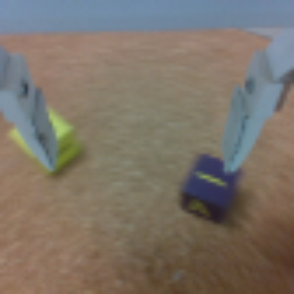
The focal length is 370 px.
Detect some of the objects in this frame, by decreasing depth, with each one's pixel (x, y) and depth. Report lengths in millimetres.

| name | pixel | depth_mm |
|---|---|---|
| yellow block | [68, 148] | 311 |
| dark purple cube | [208, 190] | 259 |

